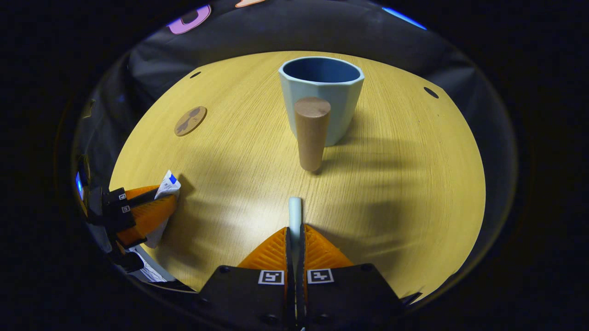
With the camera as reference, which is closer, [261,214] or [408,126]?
[261,214]

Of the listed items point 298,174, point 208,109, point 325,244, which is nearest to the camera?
point 325,244

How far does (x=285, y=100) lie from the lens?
0.456ft

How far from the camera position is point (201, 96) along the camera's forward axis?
0.273m

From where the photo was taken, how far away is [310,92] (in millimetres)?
100

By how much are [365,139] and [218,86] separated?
365 millimetres

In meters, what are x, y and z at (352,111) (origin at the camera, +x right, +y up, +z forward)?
(0.058, 0.066, 0.131)

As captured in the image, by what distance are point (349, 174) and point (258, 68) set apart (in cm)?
37.8

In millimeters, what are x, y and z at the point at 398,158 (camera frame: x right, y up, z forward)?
(139, 16, 163)

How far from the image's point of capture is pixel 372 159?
0.167m

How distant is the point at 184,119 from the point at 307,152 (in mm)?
299

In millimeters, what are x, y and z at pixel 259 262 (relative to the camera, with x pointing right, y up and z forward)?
(-25, -73, 80)

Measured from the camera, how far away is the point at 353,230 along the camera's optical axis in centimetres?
13.7

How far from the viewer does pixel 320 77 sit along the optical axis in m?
0.142

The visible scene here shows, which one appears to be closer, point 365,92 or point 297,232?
point 297,232

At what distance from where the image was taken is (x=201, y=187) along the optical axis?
0.174m

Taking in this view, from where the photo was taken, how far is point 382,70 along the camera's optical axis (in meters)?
0.266

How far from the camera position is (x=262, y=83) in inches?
10.08

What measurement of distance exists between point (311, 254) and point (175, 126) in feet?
1.184

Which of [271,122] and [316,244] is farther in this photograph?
[271,122]

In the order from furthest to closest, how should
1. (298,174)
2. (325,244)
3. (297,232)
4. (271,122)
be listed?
(271,122), (298,174), (297,232), (325,244)

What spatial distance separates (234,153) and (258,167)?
0.149ft

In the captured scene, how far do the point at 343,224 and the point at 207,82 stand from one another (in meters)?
0.512
